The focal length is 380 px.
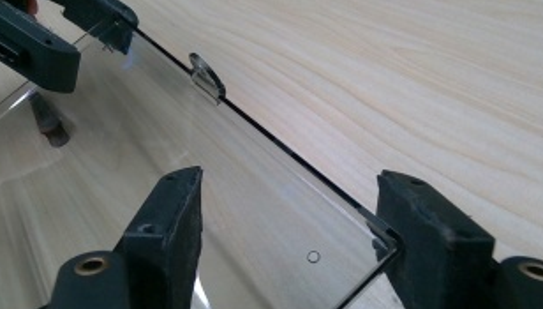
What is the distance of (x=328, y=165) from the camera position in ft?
0.645

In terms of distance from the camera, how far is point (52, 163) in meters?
0.231

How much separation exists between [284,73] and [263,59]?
25 millimetres

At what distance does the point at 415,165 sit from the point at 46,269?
186mm

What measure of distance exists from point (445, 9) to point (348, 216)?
0.607 feet

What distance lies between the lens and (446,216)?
7.0 cm

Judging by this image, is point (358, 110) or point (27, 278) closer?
point (27, 278)

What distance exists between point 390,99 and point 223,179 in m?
0.105

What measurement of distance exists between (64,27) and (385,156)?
328 mm

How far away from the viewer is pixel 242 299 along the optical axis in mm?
155

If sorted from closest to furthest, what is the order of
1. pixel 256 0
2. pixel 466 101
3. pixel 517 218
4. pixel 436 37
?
pixel 517 218 < pixel 466 101 < pixel 436 37 < pixel 256 0

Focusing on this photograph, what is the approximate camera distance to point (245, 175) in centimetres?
20.0

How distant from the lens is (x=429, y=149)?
0.194 meters

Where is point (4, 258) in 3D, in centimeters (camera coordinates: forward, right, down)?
(18.6, -13.7, 5.3)

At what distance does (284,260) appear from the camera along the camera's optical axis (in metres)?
0.164

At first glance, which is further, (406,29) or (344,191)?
(406,29)

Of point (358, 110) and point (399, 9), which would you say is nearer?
point (358, 110)

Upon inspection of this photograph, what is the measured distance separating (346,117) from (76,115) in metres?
0.183

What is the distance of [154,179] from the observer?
208 millimetres

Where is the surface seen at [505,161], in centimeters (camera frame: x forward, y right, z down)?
(18.2, 10.8, 0.3)

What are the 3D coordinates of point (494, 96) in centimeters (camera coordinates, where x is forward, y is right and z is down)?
(21.2, 11.9, -3.1)

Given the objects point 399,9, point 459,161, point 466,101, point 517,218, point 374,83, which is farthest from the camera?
point 399,9

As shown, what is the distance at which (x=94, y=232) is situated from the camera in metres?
0.190
